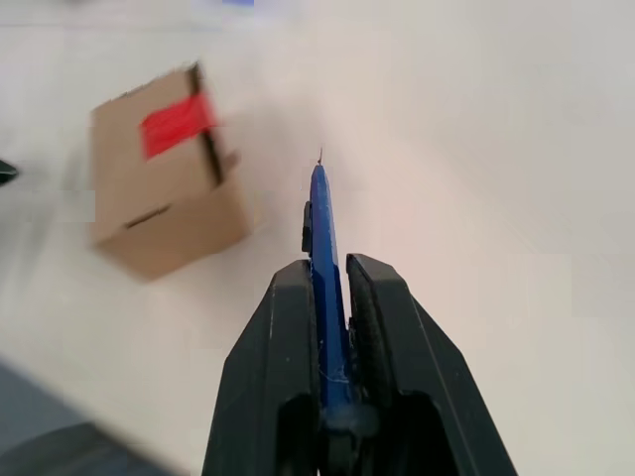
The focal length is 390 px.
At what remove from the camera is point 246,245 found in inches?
11.43

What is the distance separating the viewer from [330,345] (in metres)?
0.07

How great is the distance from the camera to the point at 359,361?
71 mm

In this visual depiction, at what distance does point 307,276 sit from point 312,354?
2.3 cm

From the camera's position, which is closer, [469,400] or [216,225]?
[469,400]

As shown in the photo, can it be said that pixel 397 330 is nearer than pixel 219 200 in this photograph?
Yes

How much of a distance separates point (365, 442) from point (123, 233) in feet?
0.78

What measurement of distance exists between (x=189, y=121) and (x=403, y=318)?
0.26m

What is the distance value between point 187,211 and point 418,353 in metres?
0.22

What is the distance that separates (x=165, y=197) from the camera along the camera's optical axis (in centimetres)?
25.9

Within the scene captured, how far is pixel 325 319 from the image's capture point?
0.251 feet

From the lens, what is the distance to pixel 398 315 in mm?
69

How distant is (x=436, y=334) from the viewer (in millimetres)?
68

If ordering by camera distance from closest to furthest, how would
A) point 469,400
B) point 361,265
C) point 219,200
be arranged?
point 469,400 < point 361,265 < point 219,200

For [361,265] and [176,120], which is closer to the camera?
[361,265]

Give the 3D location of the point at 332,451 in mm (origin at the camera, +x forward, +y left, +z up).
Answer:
(61, -3, -34)

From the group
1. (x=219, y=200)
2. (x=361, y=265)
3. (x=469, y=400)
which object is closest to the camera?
(x=469, y=400)

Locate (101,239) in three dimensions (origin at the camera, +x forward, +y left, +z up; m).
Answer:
(0.256, 0.136, -0.004)

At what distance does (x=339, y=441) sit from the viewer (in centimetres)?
6.1

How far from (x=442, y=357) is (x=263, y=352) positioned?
0.03 meters

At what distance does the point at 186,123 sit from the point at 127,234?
91 mm

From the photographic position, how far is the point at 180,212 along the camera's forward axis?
254 mm

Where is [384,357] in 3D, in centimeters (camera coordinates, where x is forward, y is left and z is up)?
(6.2, -1.2, -2.0)
